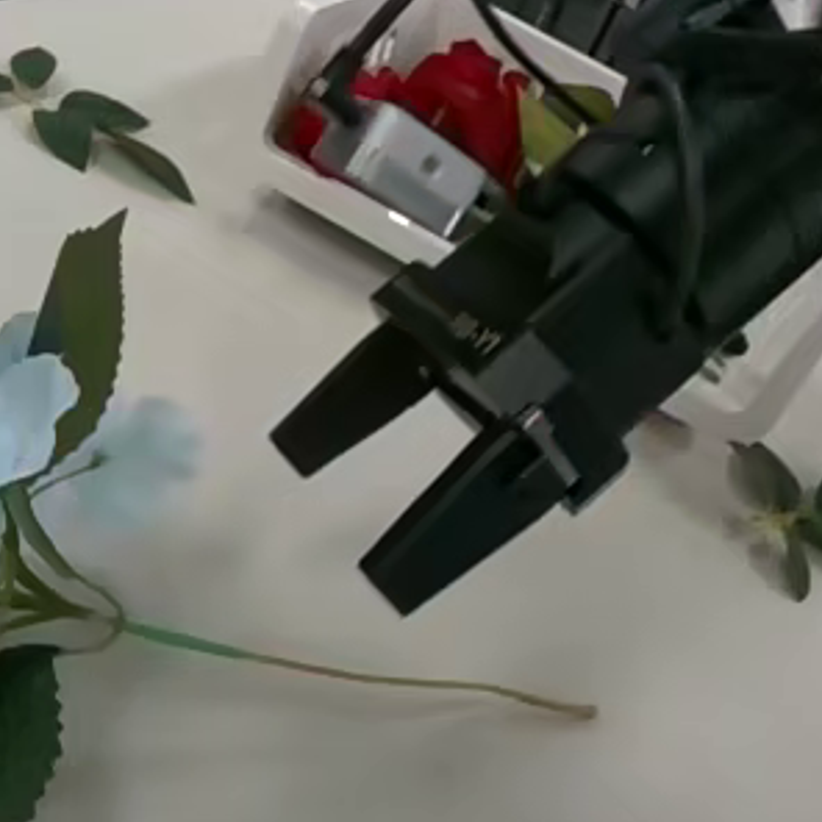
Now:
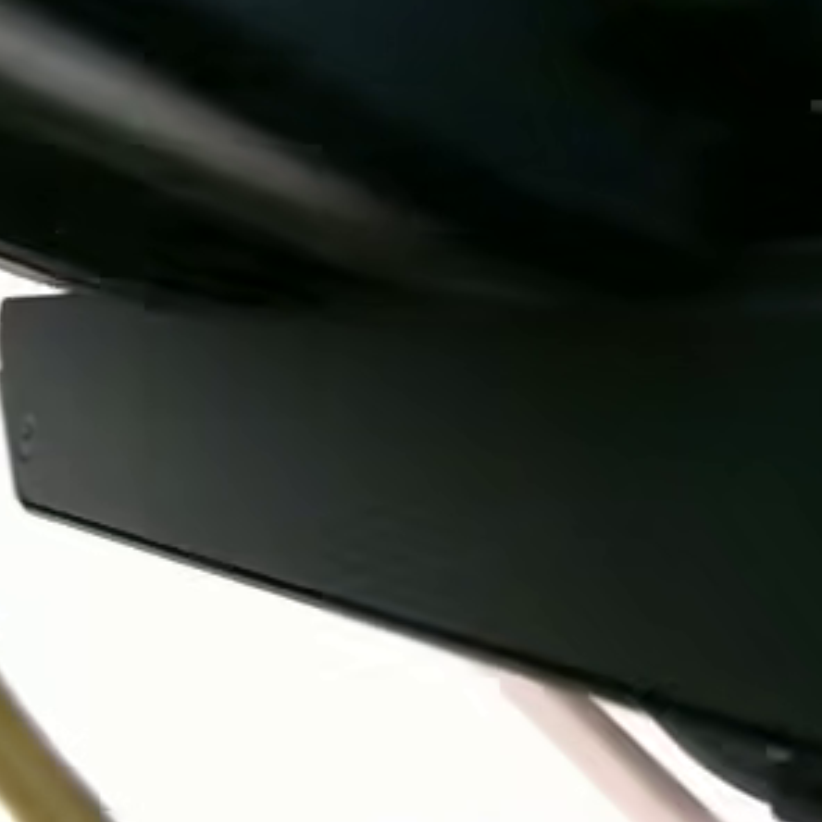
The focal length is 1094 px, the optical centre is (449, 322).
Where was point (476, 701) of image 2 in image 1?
hidden
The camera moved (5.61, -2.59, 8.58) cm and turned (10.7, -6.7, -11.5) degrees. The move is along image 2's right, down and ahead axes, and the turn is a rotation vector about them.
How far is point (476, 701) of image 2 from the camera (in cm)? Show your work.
Match in image 1: hidden, so can't triangulate
Depth by eye ≈ 50.7 cm
